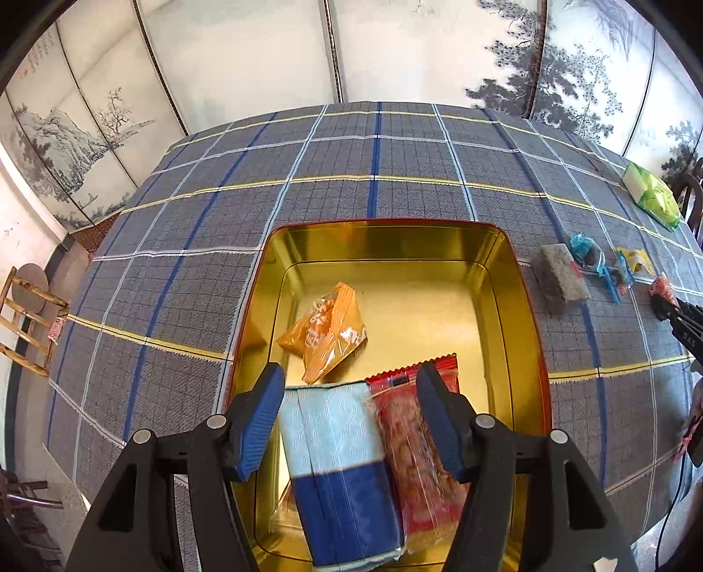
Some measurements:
[request] So how far away from us is the point at (358, 288) in this picture?
[reply] Approximately 21 cm
[request] Compute the depth of the point at (324, 386) in camera coordinates.
[reply] Approximately 14 cm
[request] What depth would a depth sensor at the camera report for the point at (466, 387)?
[reply] Approximately 17 cm
[request] The point at (399, 82) is how far from the point at (466, 387)?
[reply] Approximately 67 cm
[request] camera to the point at (220, 291) distance pls
[reply] Approximately 23 cm
[request] How far is the point at (486, 120) beyond the point at (454, 338) as seen from the camera?
[reply] Approximately 18 cm
[request] The point at (399, 82) closer than 30 cm to the lens? Write 1 for yes and 0 for no.
[reply] 0
[request] Say how far the point at (324, 386) is from the point at (220, 291).
[reply] Approximately 15 cm
